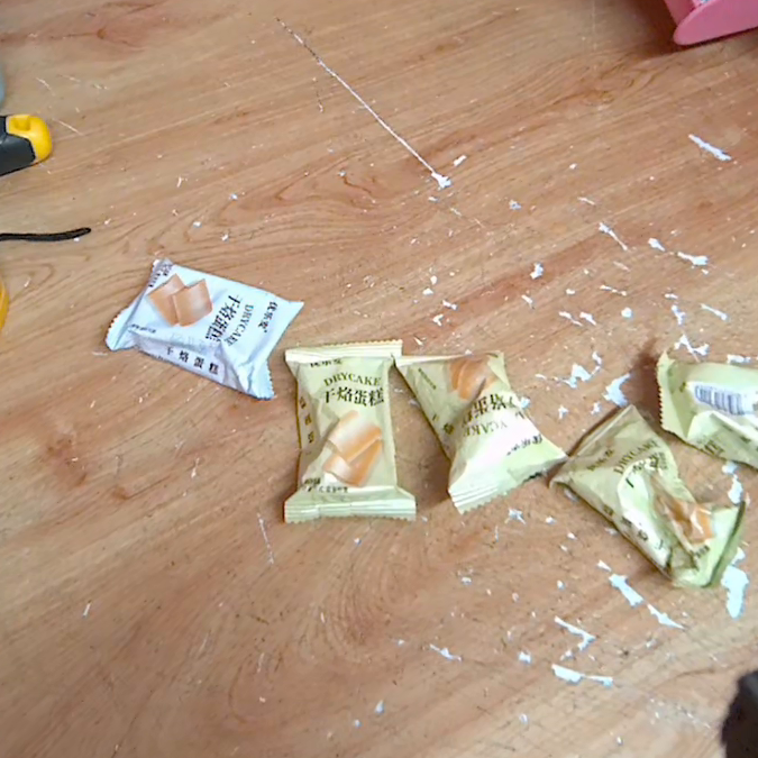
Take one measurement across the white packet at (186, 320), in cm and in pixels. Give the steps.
Real size ≈ 7.3 cm
Edge pixels: (132, 302), (275, 349)
Size in the image = √((275 - 132)² + (349 - 302)²) = 151 px
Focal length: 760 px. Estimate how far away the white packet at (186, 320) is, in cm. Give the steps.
Distance from the camera = focal length × real size / size in the image = 760 × 7.3 / 151 = 36.7 cm
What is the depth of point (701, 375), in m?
0.342
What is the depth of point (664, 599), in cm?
30.7
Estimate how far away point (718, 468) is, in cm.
34.1
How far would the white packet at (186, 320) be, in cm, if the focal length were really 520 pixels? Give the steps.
Distance from the camera = focal length × real size / size in the image = 520 × 7.3 / 151 = 25.1 cm
